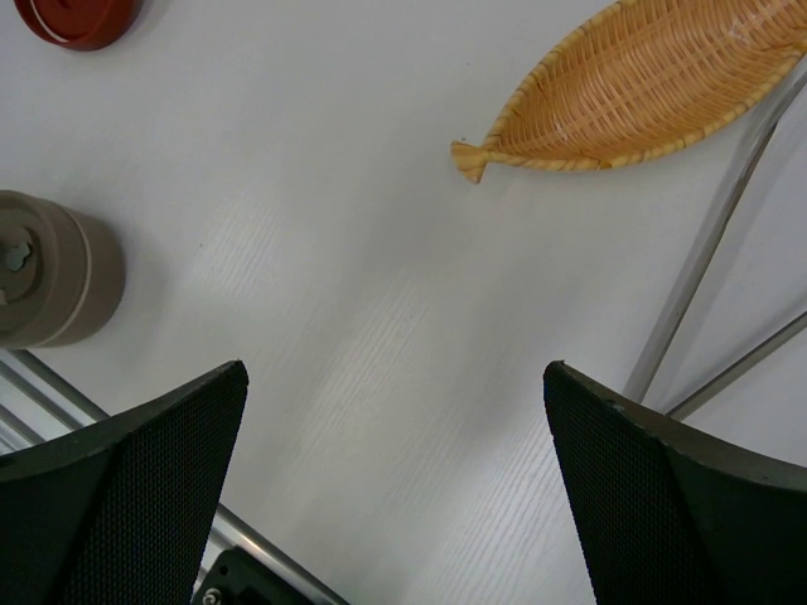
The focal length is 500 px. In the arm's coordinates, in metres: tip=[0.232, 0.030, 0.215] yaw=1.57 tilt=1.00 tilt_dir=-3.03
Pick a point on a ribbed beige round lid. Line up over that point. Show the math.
Ribbed beige round lid: at (59, 257)
Spot straight below the gripper: (442, 368)
Offset right in the image ≈ -0.265 m
Offset up in the image ≈ 0.075 m
Image right, in the arm's axes = (cos(yaw), sin(yaw)) = (cos(1.57), sin(1.57)) = (0.001, 1.000)
Image up, in the arm's axes = (-sin(yaw), cos(yaw)) = (-1.000, 0.001)
Move = offset right · image right + offset up · image up = -0.265 · (0.001, 1.000) + 0.075 · (-1.000, 0.001) = (-0.075, -0.265) m
Goal = tip + move = (0.232, 0.030) + (-0.075, -0.265) = (0.157, -0.235) m
Distance to move = √((-0.075)² + (-0.265)²) = 0.275 m
Lined up before the move (within 0.02 m)? 0.275 ≥ 0.02, so no
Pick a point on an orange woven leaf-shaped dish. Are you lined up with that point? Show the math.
Orange woven leaf-shaped dish: at (653, 74)
Spot straight below the gripper: (442, 368)
Offset right in the image ≈ 0.145 m
Offset up in the image ≈ 0.197 m
Image right, in the arm's axes = (cos(yaw), sin(yaw)) = (cos(1.57), sin(1.57)) = (0.001, 1.000)
Image up, in the arm's axes = (-sin(yaw), cos(yaw)) = (-1.000, 0.001)
Move = offset right · image right + offset up · image up = 0.145 · (0.001, 1.000) + 0.197 · (-1.000, 0.001) = (-0.197, 0.145) m
Goal = tip + move = (0.232, 0.030) + (-0.197, 0.145) = (0.035, 0.175) m
Distance to move = √((-0.197)² + 0.145²) = 0.245 m
Lined up (within 0.02 m)? 0.245 ≥ 0.02, so no
